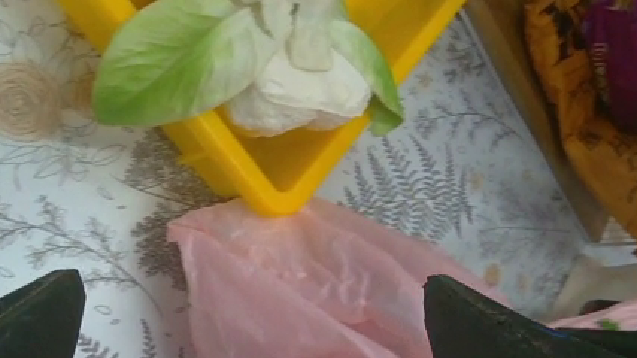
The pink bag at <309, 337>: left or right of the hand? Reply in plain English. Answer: Hmm, right.
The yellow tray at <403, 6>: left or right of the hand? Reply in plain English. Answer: Hmm, right.
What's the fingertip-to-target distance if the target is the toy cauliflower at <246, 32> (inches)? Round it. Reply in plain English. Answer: About 6 in straight-line.
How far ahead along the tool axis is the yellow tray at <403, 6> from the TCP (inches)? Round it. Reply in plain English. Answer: 12 in or so.
